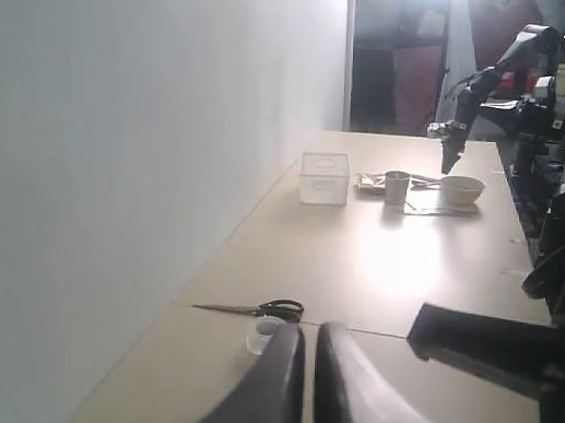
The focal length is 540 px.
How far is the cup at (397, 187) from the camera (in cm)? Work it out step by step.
Actual size ≈ 9.8 cm
Opposite edges: (397, 171), (397, 206)
Apparent size = 206 - 171 = 35 px
Depth = focal length × actual size / apparent size = 540 × 9.8 / 35 = 151.2 cm
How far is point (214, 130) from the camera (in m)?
1.04
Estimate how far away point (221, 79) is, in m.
1.04
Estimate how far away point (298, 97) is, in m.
1.65
